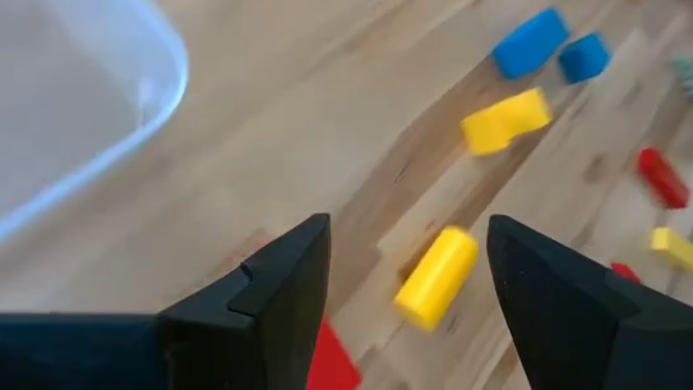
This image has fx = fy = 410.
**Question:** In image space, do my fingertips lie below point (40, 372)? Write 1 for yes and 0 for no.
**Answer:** 0.

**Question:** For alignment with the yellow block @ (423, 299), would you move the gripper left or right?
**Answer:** Right.

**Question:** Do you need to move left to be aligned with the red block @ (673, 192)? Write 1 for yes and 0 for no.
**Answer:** 0

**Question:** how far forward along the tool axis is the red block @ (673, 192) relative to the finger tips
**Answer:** Roughly 30.5 centimeters.

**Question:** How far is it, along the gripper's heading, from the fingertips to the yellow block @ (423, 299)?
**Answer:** Roughly 10.9 centimeters.

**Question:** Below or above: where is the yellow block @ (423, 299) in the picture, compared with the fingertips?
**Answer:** Below.

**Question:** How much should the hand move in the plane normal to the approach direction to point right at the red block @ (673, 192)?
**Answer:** Right: 30.3 centimeters, down: 12.3 centimeters.

